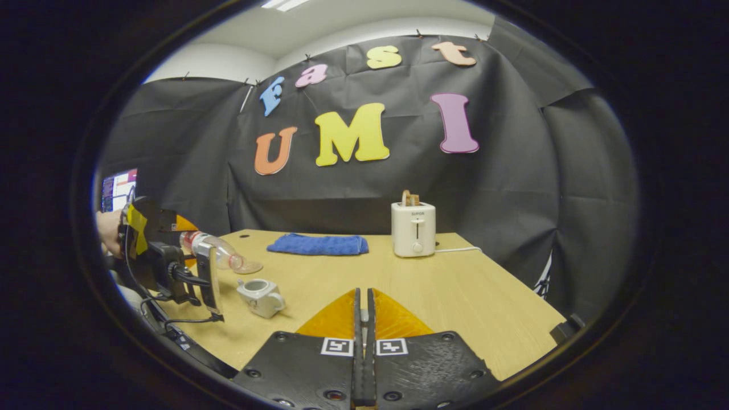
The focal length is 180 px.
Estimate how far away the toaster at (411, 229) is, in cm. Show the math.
True span ≈ 12.8 cm
Edge pixels: (391, 229), (435, 229)
Span in pixels = 435 − 391 = 44 px
Depth = focal length × true span / span in pixels = 180 × 12.8 / 44 = 52.4 cm
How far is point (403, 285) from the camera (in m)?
0.350
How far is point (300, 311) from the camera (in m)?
0.253
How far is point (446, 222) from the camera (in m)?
0.708
